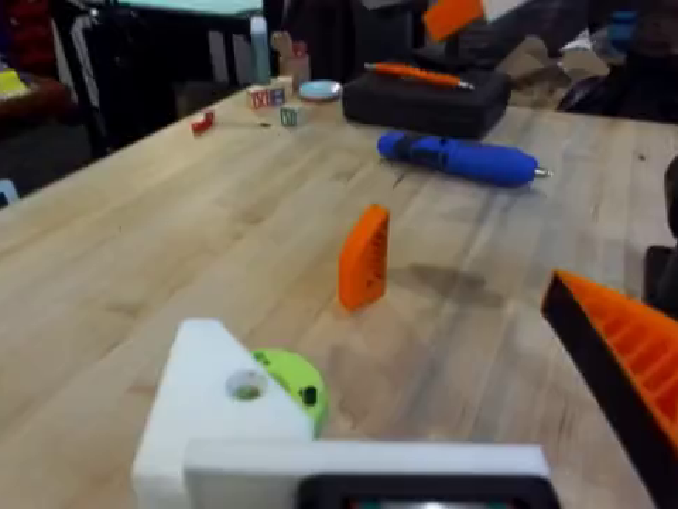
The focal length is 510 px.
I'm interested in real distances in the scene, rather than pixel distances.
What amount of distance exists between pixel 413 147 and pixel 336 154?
0.118 metres

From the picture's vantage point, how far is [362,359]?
409 mm

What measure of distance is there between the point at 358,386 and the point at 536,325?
16.7 cm

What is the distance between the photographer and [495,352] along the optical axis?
1.366ft

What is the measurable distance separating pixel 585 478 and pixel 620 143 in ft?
1.957

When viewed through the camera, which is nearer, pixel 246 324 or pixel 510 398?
pixel 510 398

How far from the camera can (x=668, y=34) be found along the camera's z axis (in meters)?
1.659

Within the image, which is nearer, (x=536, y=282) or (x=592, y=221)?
(x=536, y=282)

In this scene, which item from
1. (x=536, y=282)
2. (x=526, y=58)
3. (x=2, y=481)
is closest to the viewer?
(x=2, y=481)

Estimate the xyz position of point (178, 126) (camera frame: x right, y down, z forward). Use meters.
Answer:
(-0.270, -0.215, 0.852)

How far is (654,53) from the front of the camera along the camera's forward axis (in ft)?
5.517

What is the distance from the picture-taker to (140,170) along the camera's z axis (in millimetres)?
710

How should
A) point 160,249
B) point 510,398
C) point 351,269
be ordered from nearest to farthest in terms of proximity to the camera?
point 510,398 → point 351,269 → point 160,249

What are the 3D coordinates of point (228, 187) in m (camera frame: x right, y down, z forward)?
(-0.145, -0.087, 0.664)

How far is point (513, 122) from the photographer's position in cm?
85.2

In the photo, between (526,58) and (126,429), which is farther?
(526,58)

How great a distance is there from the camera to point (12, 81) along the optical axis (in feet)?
4.612

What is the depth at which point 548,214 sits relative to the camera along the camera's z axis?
601mm

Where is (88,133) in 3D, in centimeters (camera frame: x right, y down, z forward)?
(-135.4, -65.2, 271.1)

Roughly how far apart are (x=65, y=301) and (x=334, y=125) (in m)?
0.519

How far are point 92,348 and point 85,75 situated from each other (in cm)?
263.9

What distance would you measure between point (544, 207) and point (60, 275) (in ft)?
1.766

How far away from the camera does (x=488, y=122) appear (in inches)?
30.99
